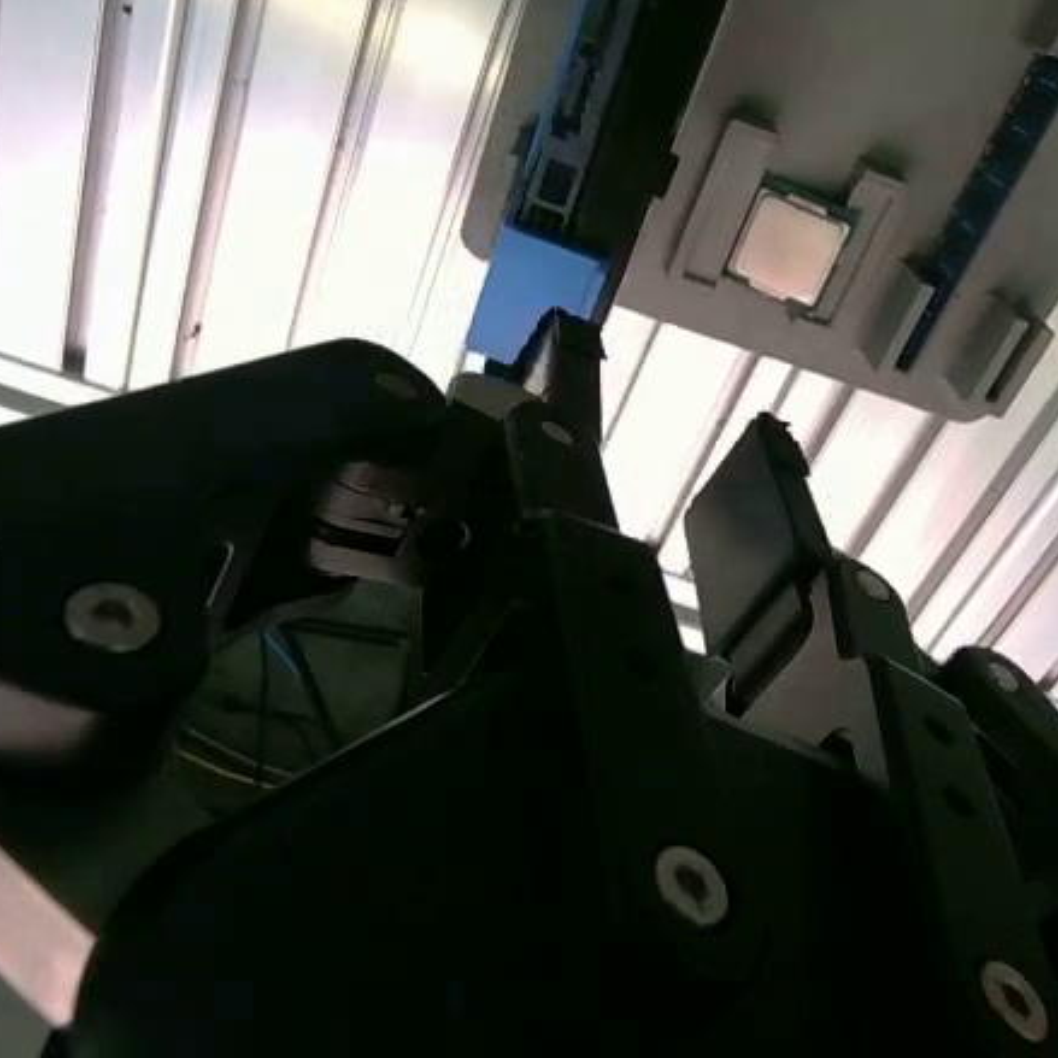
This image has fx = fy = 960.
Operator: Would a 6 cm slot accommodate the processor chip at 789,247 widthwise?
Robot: Yes
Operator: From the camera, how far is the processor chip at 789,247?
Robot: 322 mm
